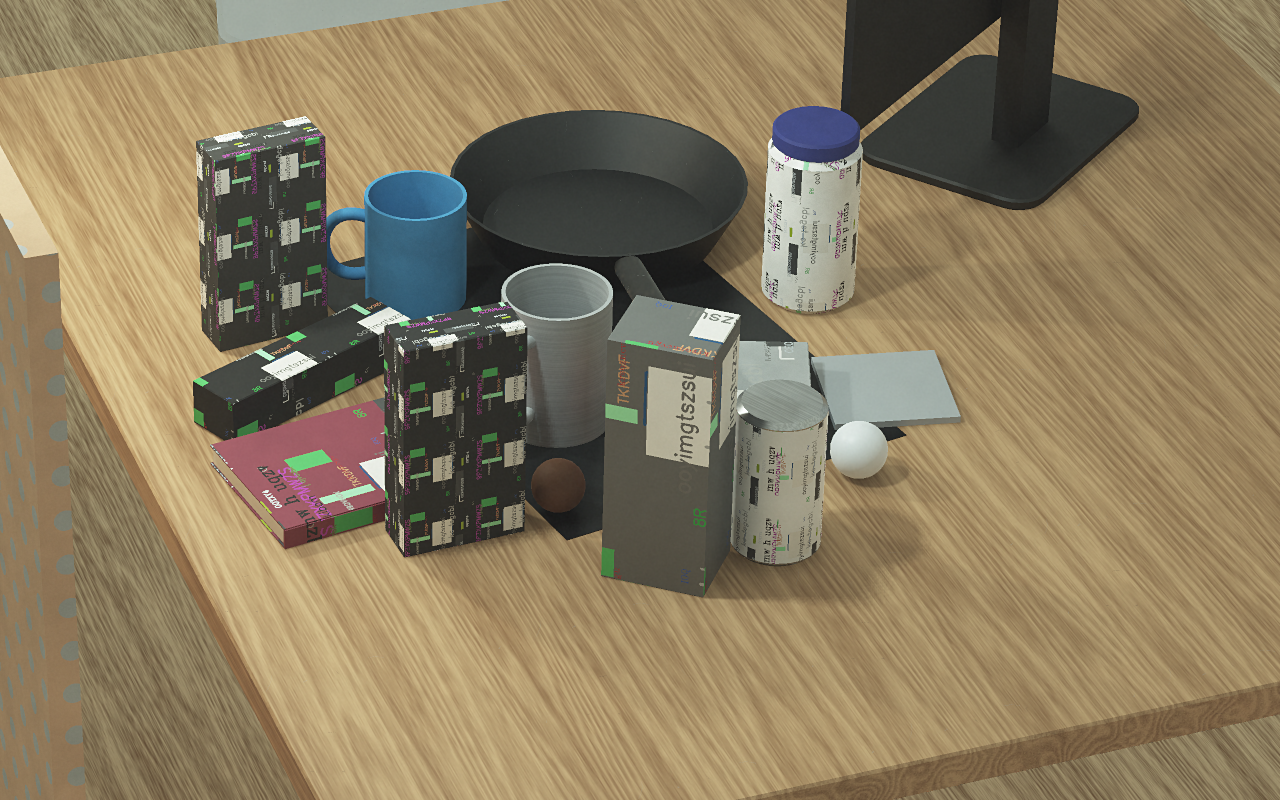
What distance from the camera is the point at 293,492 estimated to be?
3231mm

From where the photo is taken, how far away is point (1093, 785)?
4.49 meters

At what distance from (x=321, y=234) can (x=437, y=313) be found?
0.389ft

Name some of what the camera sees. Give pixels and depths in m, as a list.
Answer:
- box (262, 232): 3.388 m
- can (779, 472): 3.150 m

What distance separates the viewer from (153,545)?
15.769 feet

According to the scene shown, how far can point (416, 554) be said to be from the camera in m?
3.20

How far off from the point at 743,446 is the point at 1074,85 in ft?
2.56

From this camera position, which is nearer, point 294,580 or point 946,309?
point 294,580

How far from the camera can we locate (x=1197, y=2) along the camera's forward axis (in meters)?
5.96

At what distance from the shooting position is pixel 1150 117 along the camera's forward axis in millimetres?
3785

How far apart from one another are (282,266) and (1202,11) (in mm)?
2760

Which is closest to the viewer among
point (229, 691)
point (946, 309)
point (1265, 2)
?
point (946, 309)

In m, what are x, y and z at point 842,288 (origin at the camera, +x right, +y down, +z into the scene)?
(0.159, -0.087, 3.489)

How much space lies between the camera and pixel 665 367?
307.1cm

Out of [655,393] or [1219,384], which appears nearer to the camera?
[655,393]

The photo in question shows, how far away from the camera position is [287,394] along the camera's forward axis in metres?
3.33

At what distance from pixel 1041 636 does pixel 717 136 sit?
75.0 centimetres

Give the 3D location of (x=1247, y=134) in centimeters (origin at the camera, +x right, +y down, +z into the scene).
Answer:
(51.4, -22.5, 376.4)
